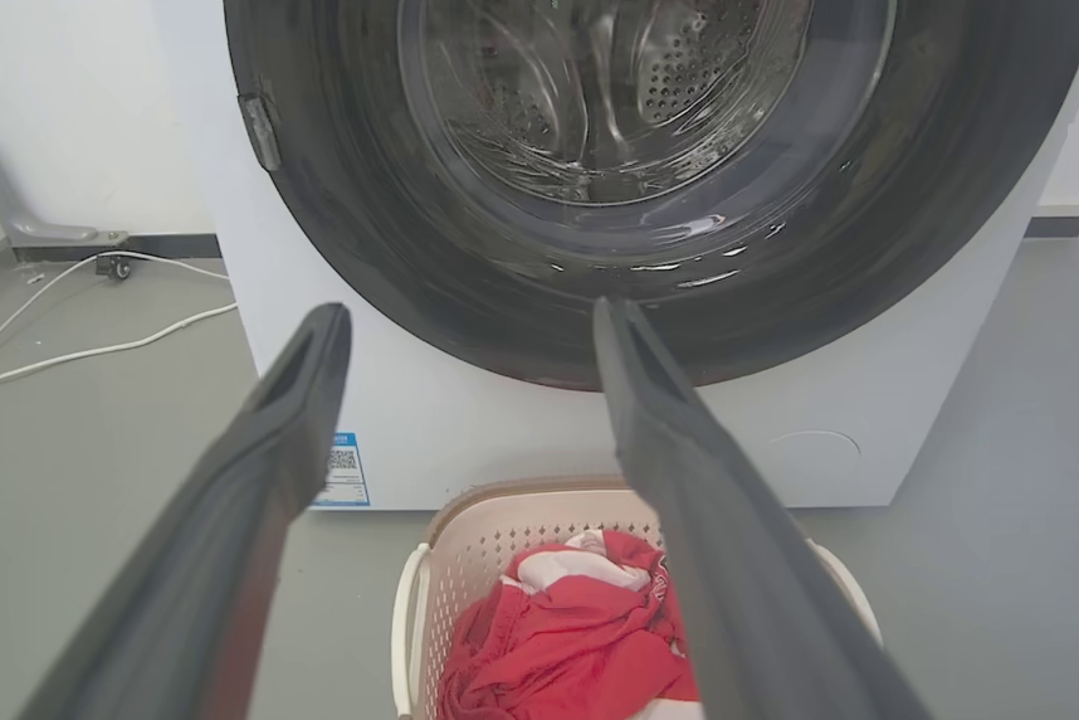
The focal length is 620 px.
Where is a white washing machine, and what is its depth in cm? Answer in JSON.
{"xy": [663, 72], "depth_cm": 43.6}
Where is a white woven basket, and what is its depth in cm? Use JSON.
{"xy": [501, 519], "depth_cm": 52.1}
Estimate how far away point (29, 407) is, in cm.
84.5
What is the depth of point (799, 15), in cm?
40.0
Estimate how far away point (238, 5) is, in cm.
34.7
